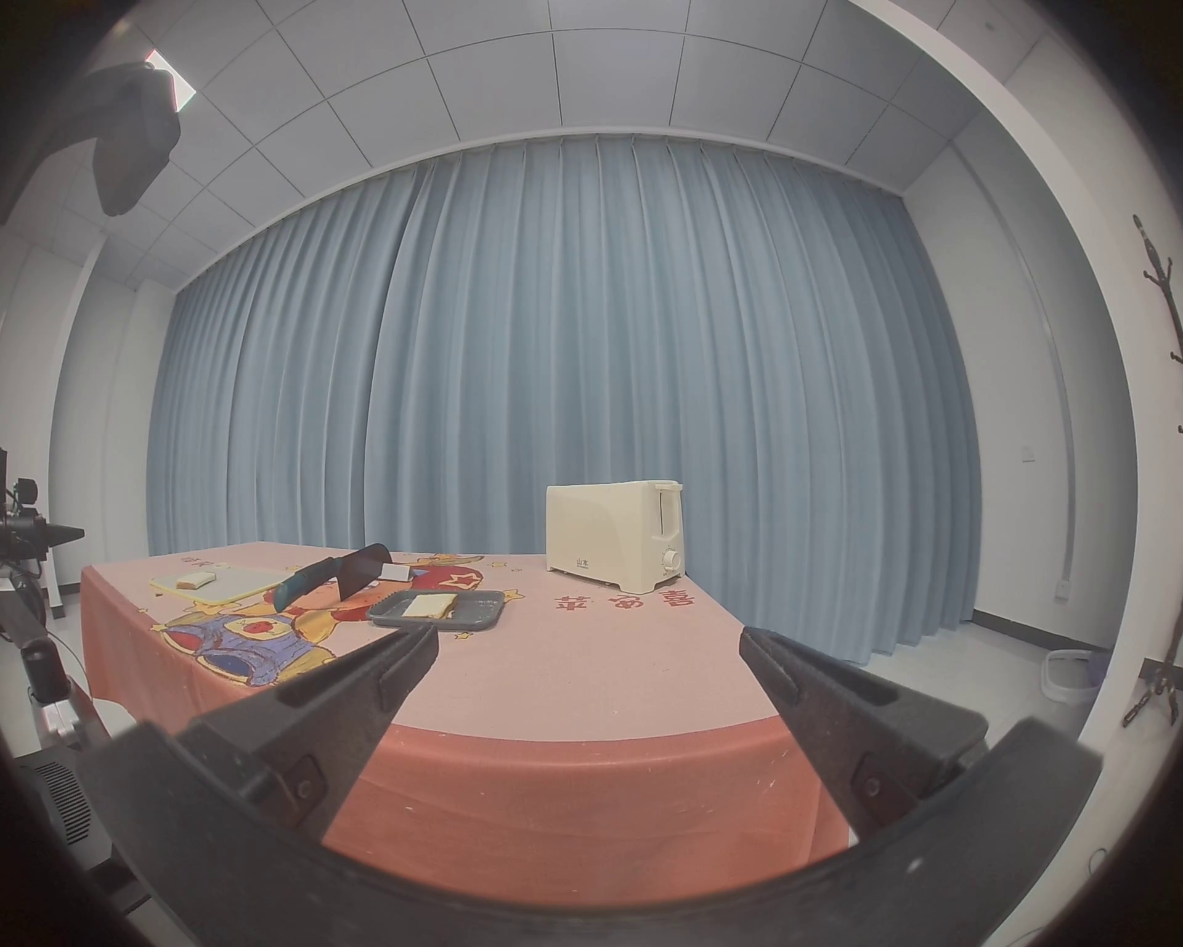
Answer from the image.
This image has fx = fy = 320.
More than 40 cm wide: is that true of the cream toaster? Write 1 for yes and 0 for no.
0
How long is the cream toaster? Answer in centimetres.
23.9
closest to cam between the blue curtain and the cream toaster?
cream toaster
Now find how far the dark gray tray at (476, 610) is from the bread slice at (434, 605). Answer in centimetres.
5.3
